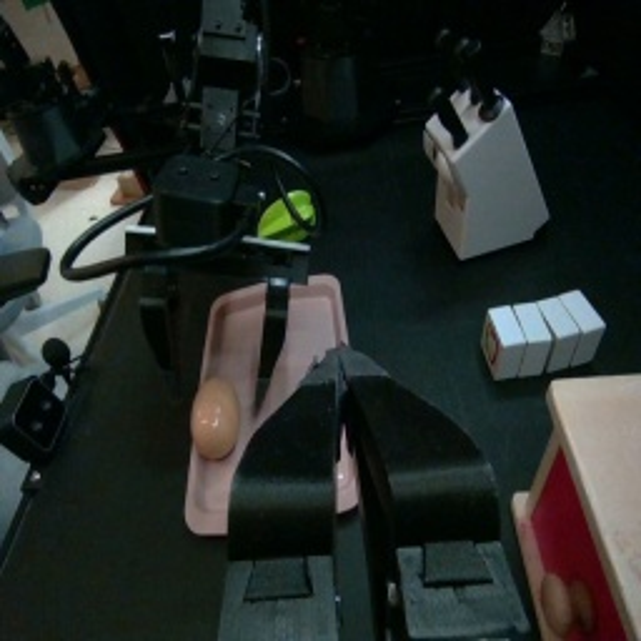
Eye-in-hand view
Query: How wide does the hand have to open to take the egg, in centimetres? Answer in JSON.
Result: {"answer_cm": 3.8}
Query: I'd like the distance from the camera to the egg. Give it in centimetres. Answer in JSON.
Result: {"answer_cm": 32.2}
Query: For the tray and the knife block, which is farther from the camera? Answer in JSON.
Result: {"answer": "knife block"}
